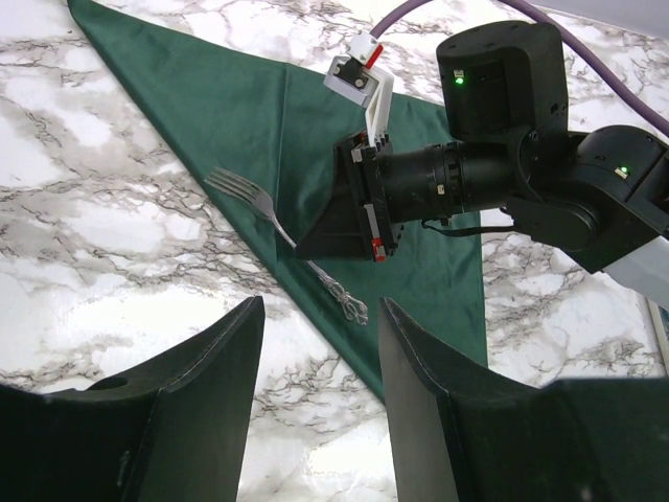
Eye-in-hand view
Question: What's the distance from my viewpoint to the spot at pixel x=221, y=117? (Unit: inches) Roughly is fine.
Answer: About 16 in.

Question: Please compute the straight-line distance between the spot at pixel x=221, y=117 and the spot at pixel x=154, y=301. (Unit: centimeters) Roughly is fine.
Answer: About 19 cm.

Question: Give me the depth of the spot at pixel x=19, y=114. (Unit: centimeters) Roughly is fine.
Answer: About 36 cm.

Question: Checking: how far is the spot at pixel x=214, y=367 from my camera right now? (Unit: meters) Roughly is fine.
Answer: About 0.09 m.

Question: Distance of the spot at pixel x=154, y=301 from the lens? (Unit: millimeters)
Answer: About 361 mm.

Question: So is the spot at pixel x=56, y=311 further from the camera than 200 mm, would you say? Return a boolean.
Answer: True

